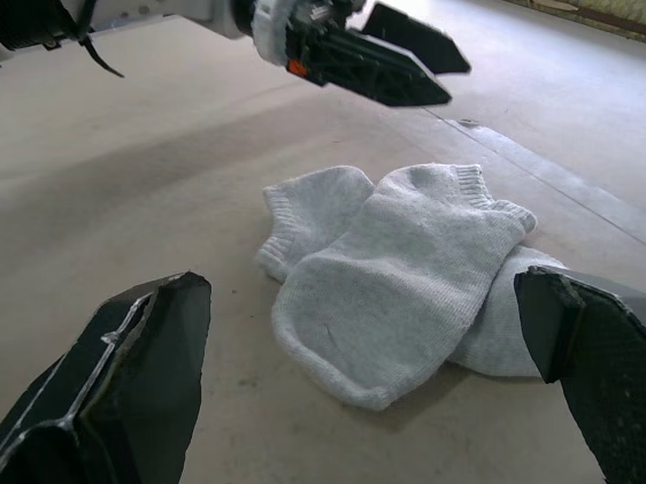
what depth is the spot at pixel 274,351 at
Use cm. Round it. 19
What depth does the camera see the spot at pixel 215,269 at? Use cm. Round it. 23
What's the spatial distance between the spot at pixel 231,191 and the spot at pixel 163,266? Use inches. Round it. 3
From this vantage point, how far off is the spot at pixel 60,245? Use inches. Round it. 10
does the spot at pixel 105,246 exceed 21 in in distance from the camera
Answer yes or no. no
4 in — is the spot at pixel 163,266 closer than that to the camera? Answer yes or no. no
